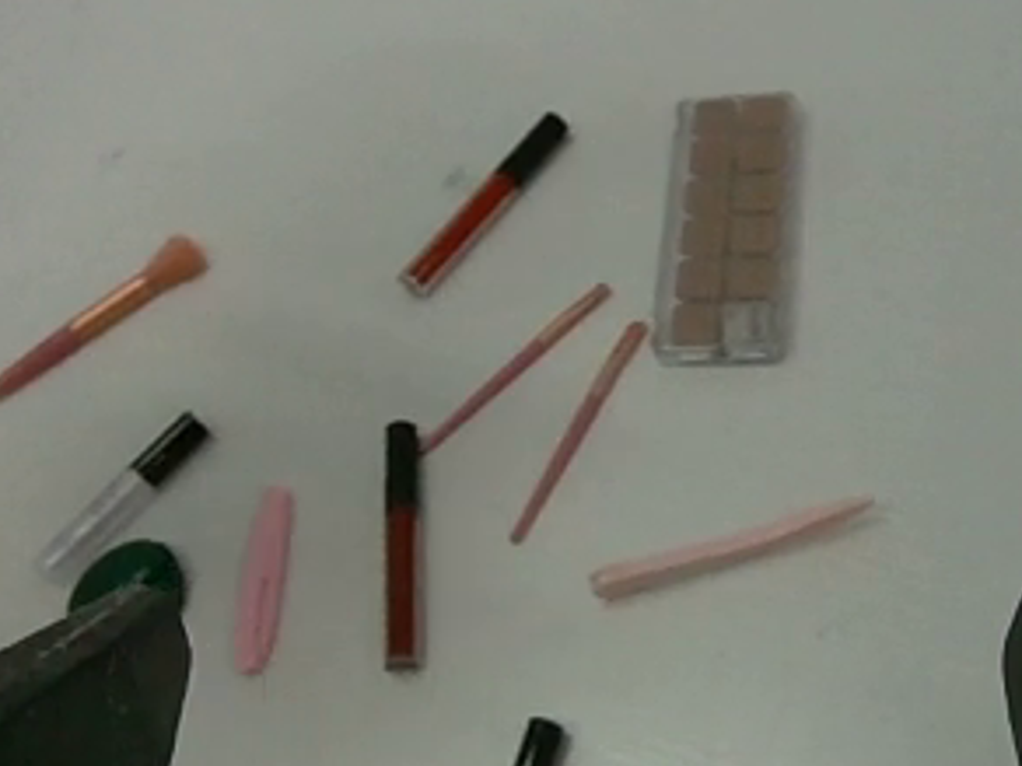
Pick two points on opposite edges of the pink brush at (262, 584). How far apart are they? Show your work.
Actual size ≈ 7.8 cm
Opposite edges: (251, 674), (274, 486)
Size in pixels = √((274 − 251)² + (674 − 486)²) = 189 px
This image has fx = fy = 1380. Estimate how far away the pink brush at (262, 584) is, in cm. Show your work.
Distance = focal length × actual size / size in pixels = 1380 × 7.8 / 189 = 57.0 cm
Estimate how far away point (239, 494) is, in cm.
57.2
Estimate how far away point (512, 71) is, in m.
0.649
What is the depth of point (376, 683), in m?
0.515
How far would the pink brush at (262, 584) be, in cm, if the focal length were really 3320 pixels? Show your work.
Distance = focal length × actual size / size in pixels = 3320 × 7.8 / 189 = 137.0 cm
